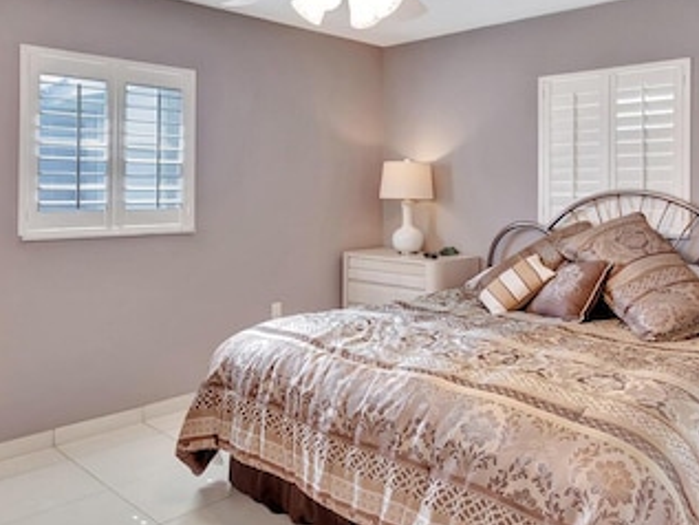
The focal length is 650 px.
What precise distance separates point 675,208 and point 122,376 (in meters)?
3.32

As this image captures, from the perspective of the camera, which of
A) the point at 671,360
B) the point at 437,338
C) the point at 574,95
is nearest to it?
the point at 671,360

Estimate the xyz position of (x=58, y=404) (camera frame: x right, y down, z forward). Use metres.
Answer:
(-1.54, 0.74, 3.79)

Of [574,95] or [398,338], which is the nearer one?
[398,338]

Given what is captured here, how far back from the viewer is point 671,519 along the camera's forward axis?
161 centimetres

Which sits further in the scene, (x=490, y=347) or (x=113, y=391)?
(x=113, y=391)

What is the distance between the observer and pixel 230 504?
9.99ft

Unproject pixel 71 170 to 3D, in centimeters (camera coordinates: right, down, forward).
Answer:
(-149, -51, 367)

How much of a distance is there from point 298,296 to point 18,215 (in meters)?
1.87

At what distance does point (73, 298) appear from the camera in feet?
12.4

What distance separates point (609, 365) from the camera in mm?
2332

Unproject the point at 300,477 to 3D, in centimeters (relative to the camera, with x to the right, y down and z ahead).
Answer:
(-17, 79, 257)

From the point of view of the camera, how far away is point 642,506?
1587 millimetres

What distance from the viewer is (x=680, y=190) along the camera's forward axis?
3445mm

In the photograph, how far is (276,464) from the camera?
2.69 metres

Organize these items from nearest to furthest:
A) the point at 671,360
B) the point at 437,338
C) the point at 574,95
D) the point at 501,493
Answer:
the point at 501,493
the point at 671,360
the point at 437,338
the point at 574,95

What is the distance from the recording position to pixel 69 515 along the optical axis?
303 cm

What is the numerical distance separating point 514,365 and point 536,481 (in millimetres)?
653

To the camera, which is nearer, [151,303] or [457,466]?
[457,466]

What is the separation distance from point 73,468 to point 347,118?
114 inches

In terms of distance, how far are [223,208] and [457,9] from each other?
1.98m

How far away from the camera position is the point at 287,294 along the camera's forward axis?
4.69 meters

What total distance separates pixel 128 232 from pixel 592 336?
8.60 feet
